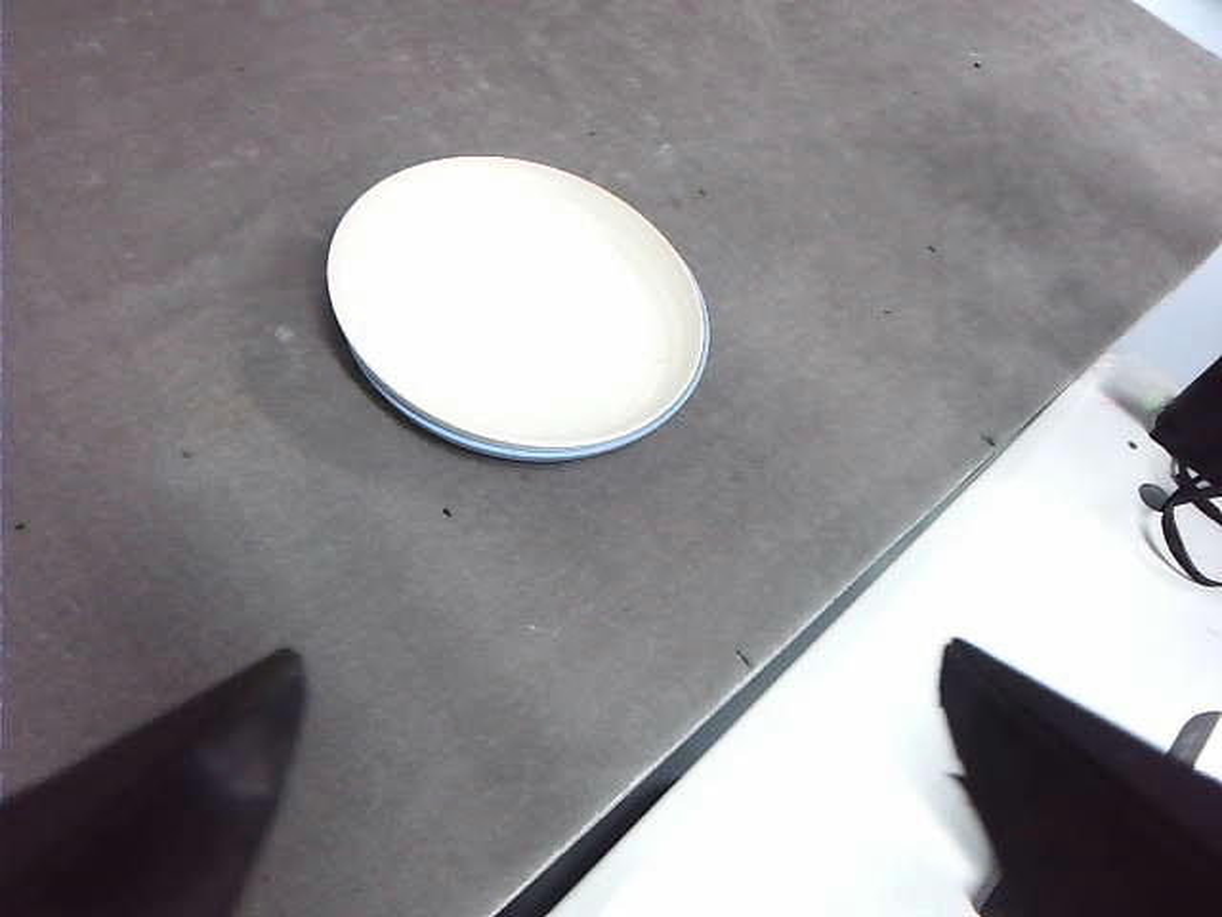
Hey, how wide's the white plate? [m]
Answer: 0.204
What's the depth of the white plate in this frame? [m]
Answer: 0.488
